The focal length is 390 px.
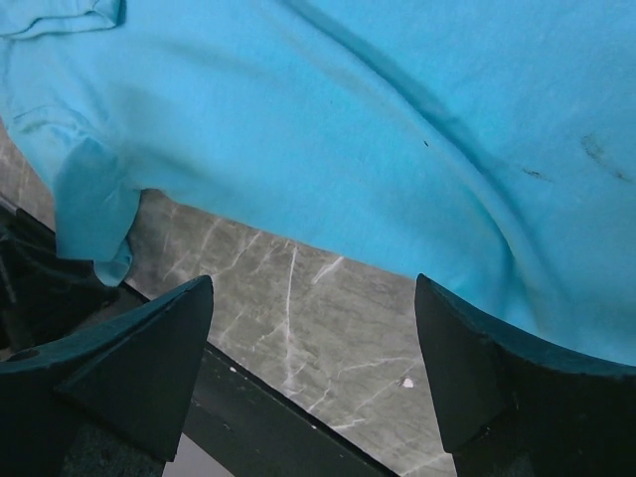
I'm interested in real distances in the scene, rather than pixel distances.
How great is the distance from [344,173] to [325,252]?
0.165 ft

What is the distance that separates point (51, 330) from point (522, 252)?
0.323 m

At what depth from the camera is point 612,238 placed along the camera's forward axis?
0.158 meters

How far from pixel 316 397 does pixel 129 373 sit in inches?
8.24

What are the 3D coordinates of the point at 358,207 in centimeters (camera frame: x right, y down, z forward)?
(1.8, -1.6, 21.4)

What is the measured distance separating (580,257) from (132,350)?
0.173 m

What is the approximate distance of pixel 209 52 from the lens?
0.774ft

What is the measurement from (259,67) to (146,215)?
16.4 centimetres

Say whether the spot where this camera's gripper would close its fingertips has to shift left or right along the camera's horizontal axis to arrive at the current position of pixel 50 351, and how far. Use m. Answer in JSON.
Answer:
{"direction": "left", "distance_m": 0.051}

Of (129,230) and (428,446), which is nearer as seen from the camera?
(428,446)

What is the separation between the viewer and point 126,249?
1.102 ft

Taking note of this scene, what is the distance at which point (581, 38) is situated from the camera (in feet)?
0.475

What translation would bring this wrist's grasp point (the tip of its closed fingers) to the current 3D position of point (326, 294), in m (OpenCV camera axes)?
(0.006, 0.018, 0.094)

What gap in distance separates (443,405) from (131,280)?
0.324m

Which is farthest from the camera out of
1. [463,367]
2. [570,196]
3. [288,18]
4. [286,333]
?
[286,333]

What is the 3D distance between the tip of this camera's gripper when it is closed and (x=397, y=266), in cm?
7.7

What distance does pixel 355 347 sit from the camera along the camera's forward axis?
24.4 cm

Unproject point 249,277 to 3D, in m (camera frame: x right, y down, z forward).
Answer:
(-0.053, 0.029, 0.274)

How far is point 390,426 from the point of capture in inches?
9.76

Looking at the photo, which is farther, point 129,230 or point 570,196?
point 129,230

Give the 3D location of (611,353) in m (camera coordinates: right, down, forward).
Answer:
(0.126, 0.051, 0.170)

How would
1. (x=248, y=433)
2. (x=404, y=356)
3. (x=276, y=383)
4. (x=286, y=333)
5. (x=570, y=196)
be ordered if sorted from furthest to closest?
(x=248, y=433) > (x=276, y=383) > (x=286, y=333) > (x=404, y=356) > (x=570, y=196)

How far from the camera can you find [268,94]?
0.223 metres

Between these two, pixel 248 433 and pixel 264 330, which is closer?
pixel 264 330

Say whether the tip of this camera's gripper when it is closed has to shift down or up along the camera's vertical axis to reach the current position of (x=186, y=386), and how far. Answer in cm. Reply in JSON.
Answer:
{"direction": "down", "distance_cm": 2.8}

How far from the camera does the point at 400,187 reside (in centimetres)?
19.8

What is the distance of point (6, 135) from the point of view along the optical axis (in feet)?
1.319
